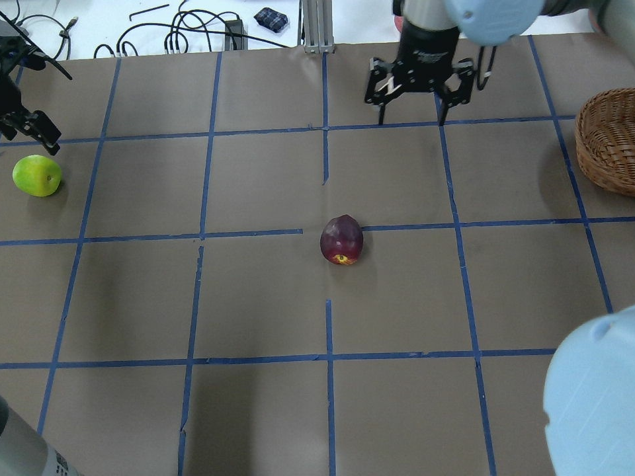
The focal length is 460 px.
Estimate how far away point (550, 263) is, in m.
0.833
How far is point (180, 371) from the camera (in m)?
0.792
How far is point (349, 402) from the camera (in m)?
0.751
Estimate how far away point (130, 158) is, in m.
0.983
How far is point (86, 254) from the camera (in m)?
0.893
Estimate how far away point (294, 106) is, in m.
1.011
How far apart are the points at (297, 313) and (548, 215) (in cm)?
50.5
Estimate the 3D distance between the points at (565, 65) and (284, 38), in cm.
66.9
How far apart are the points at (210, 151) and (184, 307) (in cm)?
34.1
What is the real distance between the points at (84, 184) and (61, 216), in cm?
7.9
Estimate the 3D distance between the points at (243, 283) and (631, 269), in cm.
69.7
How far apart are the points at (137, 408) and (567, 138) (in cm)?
95.7
